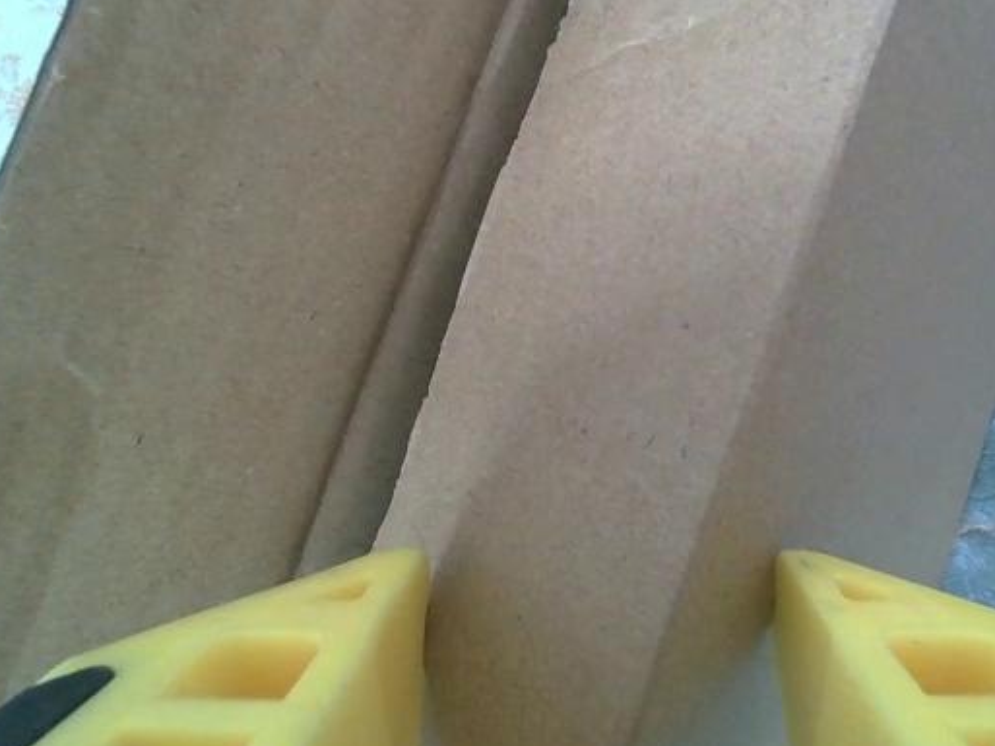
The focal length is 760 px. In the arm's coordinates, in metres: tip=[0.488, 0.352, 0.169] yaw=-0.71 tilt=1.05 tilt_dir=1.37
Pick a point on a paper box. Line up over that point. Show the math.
Paper box: at (712, 231)
Spot straight below the gripper: (606, 586)
Error right in the image ≈ 0.025 m
Error up in the image ≈ 0.037 m
Image right, in the arm's axes = (cos(yaw), sin(yaw)) = (cos(-0.71), sin(-0.71)) = (0.758, -0.652)
Image up, in the arm's axes = (-sin(yaw), cos(yaw)) = (0.652, 0.758)
Move = error right × image right + error up × image up = 0.025 × (0.758, -0.652) + 0.037 × (0.652, 0.758) = (0.043, 0.012) m
New position = tip + move = (0.488, 0.352) + (0.043, 0.012) = (0.531, 0.364) m
Length of the move = √(0.043² + 0.012²) = 0.045 m
Lined up before moving (within 0.02 m)? 0.045 ≥ 0.02, so no
